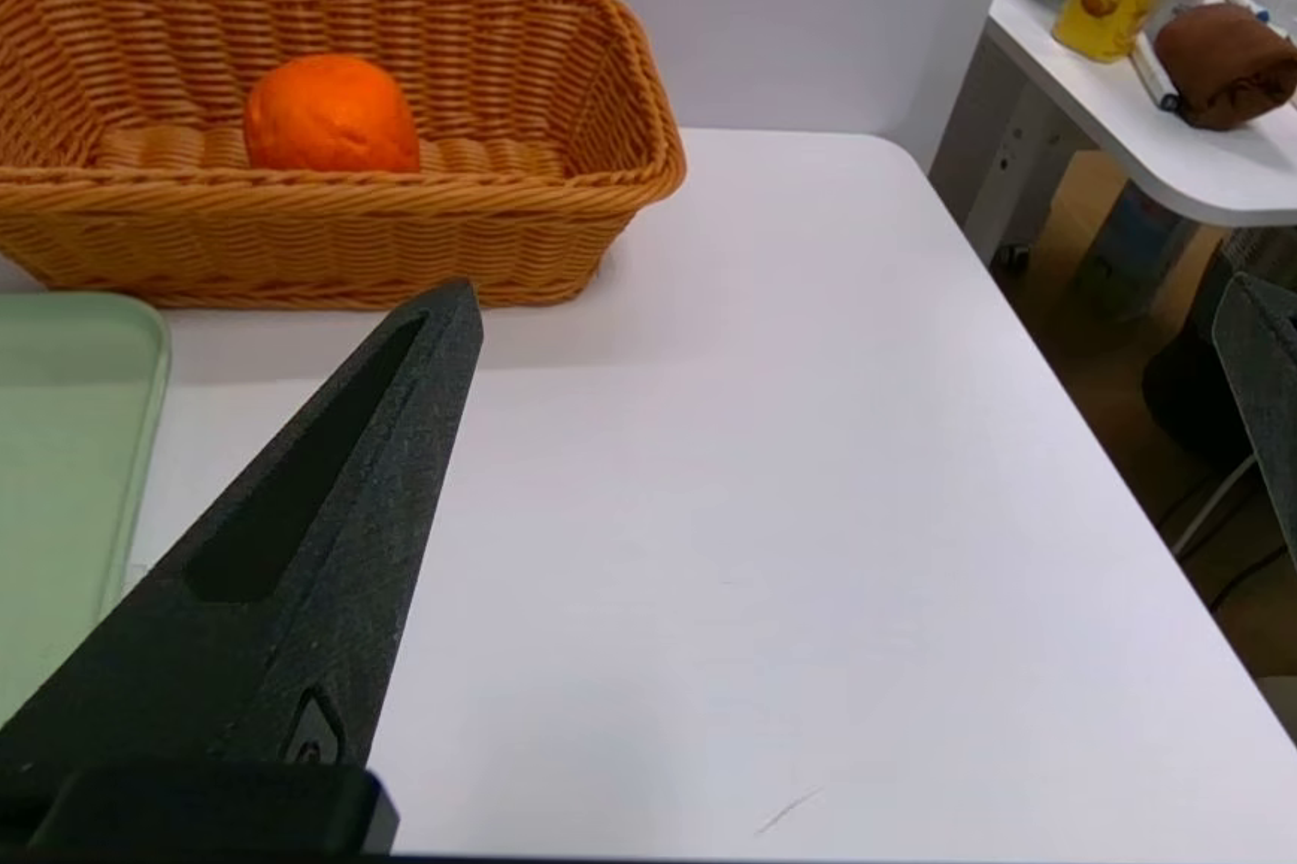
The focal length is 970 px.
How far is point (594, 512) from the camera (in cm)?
37.5
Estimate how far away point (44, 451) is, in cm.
34.4
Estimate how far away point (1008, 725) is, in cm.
34.2
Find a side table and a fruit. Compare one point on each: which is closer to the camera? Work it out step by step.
Side table: at (1232, 164), depth ≈ 70.9 cm
Fruit: at (332, 114), depth ≈ 39.7 cm
Comparison: 39.7 < 70.9
Answer: fruit
